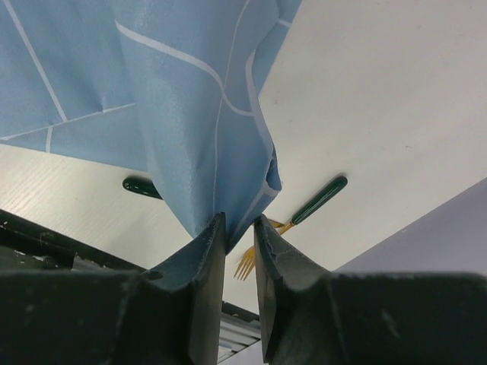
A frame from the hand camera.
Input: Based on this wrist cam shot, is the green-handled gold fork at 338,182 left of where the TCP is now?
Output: Nope
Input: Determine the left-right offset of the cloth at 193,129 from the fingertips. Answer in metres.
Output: Close to 0.022 metres to the left.
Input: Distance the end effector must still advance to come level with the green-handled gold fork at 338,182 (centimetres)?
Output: Estimated 13.1 centimetres.
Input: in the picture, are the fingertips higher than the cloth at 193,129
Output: Nope.
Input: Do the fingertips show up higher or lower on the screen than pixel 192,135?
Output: The fingertips are lower in the image.
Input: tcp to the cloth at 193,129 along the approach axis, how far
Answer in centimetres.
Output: Roughly 3.0 centimetres.
